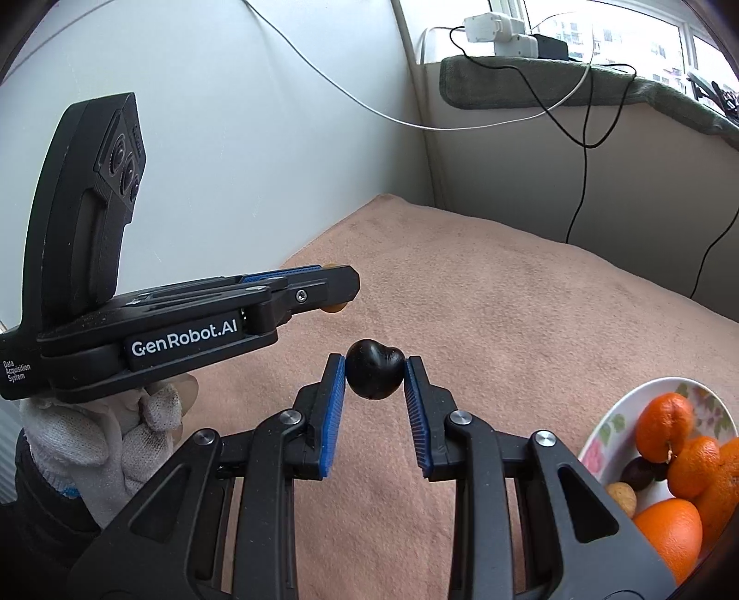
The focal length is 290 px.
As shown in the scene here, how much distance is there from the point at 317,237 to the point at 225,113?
0.19 metres

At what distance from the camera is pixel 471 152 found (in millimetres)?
394

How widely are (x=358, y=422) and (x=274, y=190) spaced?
244 mm

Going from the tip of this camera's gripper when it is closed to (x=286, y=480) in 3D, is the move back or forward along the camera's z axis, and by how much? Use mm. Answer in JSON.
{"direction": "back", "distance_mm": 73}

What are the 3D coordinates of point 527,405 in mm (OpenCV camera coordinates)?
(103, 76, 157)

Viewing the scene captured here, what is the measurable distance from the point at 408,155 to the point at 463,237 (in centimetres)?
21.4

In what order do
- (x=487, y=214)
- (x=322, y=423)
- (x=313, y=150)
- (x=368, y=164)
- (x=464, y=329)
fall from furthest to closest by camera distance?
1. (x=487, y=214)
2. (x=368, y=164)
3. (x=313, y=150)
4. (x=464, y=329)
5. (x=322, y=423)

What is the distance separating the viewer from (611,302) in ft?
0.61

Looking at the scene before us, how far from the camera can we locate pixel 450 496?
0.13 m

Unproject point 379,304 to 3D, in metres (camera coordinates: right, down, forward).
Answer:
(0.007, 0.012, 0.255)

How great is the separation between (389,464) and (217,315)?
139 mm

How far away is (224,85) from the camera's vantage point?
0.19m

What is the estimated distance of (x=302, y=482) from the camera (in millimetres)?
154

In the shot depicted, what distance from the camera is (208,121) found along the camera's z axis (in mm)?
198

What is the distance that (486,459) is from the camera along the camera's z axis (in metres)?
0.06

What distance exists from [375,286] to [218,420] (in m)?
0.19

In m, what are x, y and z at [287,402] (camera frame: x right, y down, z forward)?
(-0.064, 0.086, 0.202)

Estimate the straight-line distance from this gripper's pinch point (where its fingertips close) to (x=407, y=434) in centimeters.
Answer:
7.3

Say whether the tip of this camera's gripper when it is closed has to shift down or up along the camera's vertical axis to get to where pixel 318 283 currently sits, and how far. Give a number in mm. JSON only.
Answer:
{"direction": "up", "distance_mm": 40}

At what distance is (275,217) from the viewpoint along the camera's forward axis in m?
0.30

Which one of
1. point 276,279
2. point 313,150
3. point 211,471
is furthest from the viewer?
point 313,150

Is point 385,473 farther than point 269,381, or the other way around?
point 269,381

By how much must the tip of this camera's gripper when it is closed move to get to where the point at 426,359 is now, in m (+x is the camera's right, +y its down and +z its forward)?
(0.039, 0.014, 0.076)

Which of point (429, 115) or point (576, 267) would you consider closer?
point (576, 267)

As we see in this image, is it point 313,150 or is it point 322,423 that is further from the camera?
point 313,150

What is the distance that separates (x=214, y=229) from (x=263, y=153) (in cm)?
9.3

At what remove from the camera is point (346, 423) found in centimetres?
18.1
